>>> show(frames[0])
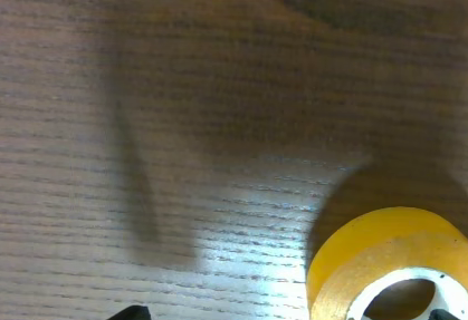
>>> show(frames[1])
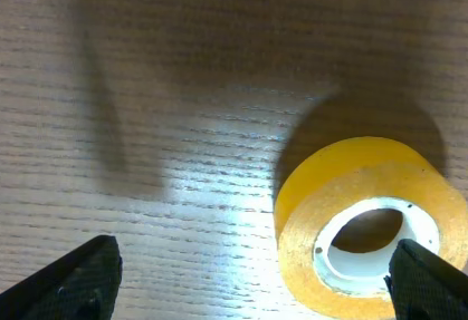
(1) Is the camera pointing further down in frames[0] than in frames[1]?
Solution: no
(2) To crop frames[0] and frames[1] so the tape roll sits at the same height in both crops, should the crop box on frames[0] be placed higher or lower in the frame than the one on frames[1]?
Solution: lower
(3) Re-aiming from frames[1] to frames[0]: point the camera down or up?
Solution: up
